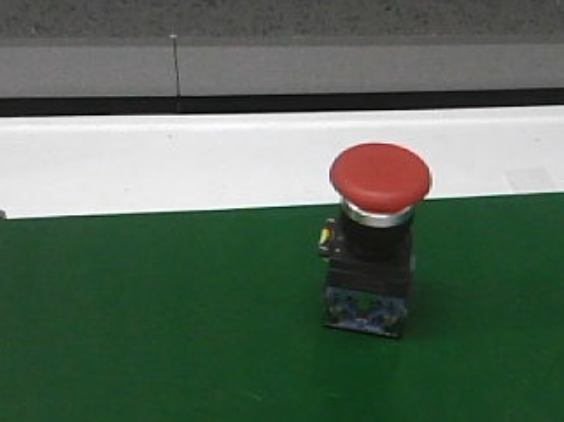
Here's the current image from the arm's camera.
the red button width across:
4 cm
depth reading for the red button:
32 cm
